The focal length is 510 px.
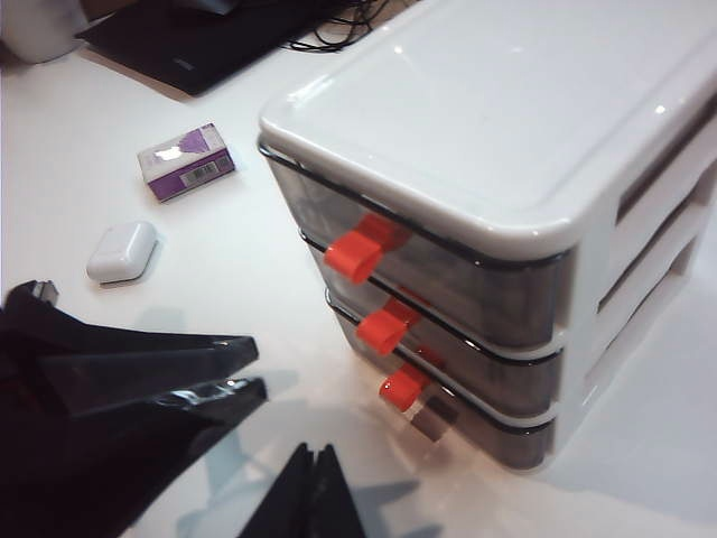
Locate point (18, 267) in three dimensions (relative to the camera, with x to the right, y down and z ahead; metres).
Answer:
(-0.297, 0.000, 0.439)

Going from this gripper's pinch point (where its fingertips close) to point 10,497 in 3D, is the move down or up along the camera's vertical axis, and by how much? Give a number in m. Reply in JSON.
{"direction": "down", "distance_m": 0.024}

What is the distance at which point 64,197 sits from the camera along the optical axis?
502mm

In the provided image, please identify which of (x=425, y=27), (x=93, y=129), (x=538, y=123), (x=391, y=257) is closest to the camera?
(x=538, y=123)

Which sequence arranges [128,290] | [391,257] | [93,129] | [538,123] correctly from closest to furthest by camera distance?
1. [538,123]
2. [391,257]
3. [128,290]
4. [93,129]

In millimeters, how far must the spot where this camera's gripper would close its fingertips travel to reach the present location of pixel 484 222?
75

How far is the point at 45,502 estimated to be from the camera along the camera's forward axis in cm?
15.3

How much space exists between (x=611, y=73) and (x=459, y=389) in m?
0.13

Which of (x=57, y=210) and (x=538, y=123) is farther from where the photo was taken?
(x=57, y=210)

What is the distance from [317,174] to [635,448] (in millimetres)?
193

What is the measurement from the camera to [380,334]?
214mm

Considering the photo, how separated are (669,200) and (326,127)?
0.13m

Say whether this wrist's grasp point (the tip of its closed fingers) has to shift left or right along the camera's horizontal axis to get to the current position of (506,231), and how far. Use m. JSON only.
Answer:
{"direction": "right", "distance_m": 0.046}

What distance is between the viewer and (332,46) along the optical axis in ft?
2.00

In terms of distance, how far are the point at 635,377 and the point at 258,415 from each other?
0.20 meters

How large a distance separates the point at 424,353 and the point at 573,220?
115 millimetres

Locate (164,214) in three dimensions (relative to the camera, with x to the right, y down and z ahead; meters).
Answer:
(-0.176, -0.046, 0.448)

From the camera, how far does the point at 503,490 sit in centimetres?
23.8

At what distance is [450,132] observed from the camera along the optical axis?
0.17 m

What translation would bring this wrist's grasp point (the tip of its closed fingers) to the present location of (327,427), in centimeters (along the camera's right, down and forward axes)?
(-1.1, 5.0, 18.2)

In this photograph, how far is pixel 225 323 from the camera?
0.34 meters

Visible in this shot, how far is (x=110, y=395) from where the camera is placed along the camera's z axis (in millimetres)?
179

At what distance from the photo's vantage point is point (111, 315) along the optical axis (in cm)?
37.4

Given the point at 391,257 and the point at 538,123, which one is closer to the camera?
the point at 538,123

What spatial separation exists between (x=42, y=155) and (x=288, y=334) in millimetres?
435

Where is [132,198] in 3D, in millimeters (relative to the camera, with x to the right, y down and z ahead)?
(-216, -64, 475)

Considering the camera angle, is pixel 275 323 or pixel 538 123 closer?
pixel 538 123
